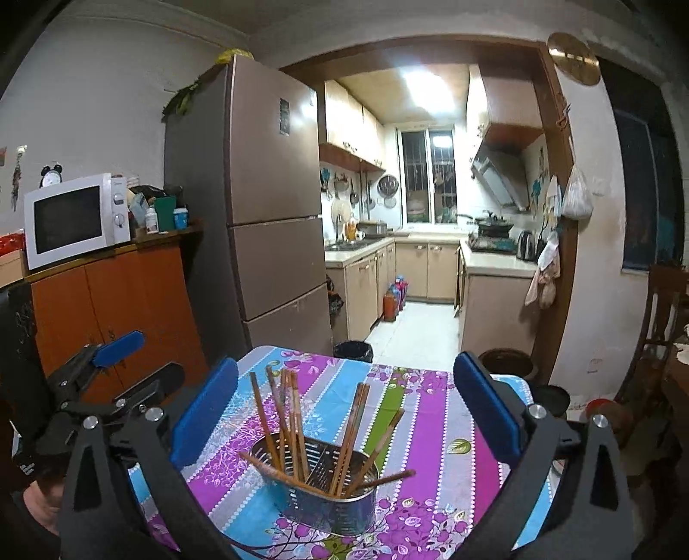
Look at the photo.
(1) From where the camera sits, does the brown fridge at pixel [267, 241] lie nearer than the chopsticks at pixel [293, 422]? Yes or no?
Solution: No.
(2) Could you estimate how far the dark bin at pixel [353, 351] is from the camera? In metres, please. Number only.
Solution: 1.75
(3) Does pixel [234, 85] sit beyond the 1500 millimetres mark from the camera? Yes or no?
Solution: No.
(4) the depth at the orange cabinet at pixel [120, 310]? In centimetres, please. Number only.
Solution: 65
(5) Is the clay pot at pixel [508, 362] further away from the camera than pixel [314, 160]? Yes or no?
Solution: Yes.
